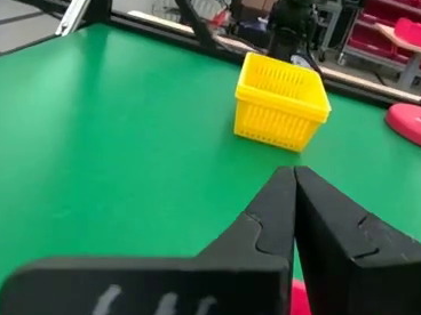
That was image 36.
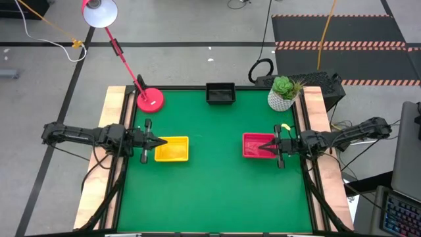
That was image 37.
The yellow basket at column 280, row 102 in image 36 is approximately 11.0cm in width.
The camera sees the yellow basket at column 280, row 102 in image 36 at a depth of 42.2cm.
